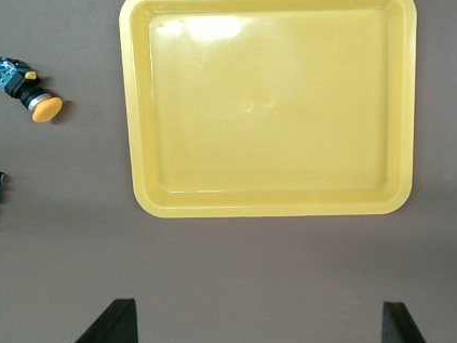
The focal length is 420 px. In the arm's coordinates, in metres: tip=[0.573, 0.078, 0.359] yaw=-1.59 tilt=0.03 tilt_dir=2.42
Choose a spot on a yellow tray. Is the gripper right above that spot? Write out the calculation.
Yellow tray: at (270, 92)
Where the gripper would land: (286, 165)
Error right in the picture ≈ -0.018 m
Error up in the picture ≈ 0.090 m
Picture right, in the arm's axes = (cos(yaw), sin(yaw)) = (cos(-1.59), sin(-1.59)) = (-0.019, -1.000)
Picture up, in the arm's axes = (-sin(yaw), cos(yaw)) = (1.000, -0.019)
Move = error right × picture right + error up × picture up = -0.018 × (-0.019, -1.000) + 0.090 × (1.000, -0.019) = (0.090, 0.016) m
Target = tip + move = (0.573, 0.078) + (0.090, 0.016) = (0.663, 0.094) m
Distance to move = √(0.090² + 0.016²) = 0.091 m
Lined up (within 0.02 m)? 0.091 ≥ 0.02, so no
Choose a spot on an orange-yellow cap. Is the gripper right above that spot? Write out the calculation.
Orange-yellow cap: at (49, 107)
Where the gripper would land: (286, 165)
Error right in the picture ≈ -0.278 m
Error up in the picture ≈ 0.075 m
Picture right, in the arm's axes = (cos(yaw), sin(yaw)) = (cos(-1.59), sin(-1.59)) = (-0.019, -1.000)
Picture up, in the arm's axes = (-sin(yaw), cos(yaw)) = (1.000, -0.019)
Move = error right × picture right + error up × picture up = -0.278 × (-0.019, -1.000) + 0.075 × (1.000, -0.019) = (0.080, 0.277) m
Target = tip + move = (0.573, 0.078) + (0.080, 0.277) = (0.653, 0.355) m
Distance to move = √(0.080² + 0.277²) = 0.288 m
Lined up (within 0.02 m)? 0.288 ≥ 0.02, so no
